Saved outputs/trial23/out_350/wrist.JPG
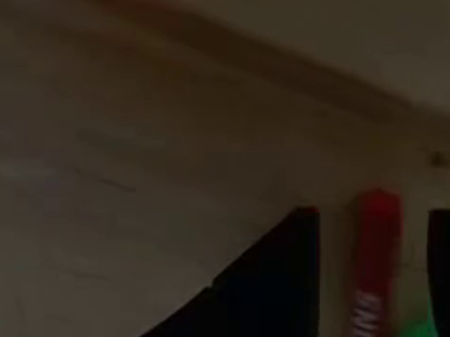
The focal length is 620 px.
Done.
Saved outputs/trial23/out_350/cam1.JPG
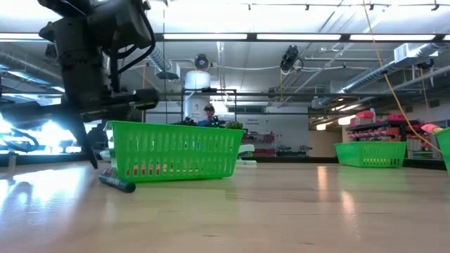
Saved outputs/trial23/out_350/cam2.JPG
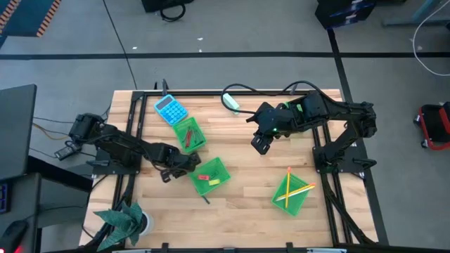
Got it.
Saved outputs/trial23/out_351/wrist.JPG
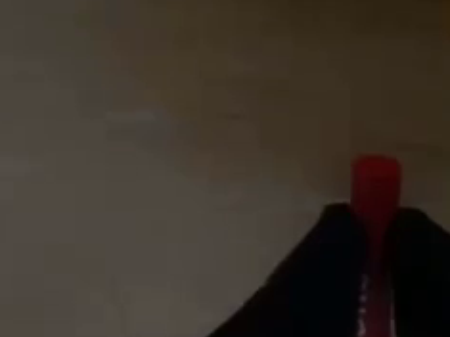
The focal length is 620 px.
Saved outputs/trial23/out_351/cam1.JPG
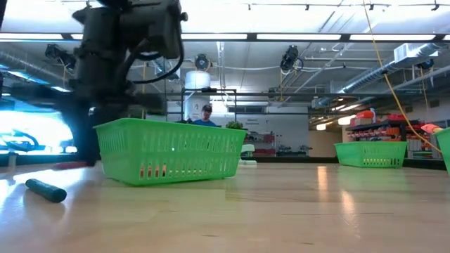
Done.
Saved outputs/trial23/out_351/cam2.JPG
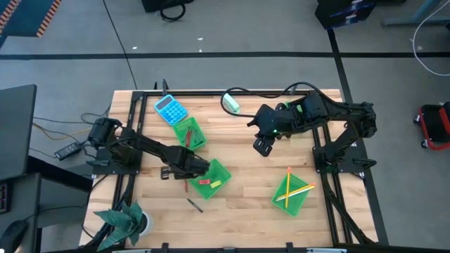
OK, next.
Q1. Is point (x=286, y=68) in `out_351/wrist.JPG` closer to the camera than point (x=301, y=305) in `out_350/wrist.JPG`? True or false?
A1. False.

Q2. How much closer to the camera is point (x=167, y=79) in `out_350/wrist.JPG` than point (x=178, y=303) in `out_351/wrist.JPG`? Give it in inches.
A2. 1.3 inches.

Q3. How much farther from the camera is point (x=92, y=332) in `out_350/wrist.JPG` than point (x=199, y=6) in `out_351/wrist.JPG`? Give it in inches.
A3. 0.8 inches.

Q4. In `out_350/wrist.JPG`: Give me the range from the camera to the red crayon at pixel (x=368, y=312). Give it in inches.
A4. Approx. 5.0 inches.

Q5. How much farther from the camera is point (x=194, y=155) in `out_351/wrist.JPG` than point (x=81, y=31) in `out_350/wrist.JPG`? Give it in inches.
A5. 0.9 inches.

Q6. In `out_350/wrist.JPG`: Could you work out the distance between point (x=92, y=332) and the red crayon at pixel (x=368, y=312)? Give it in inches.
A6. Approx. 2.1 inches.

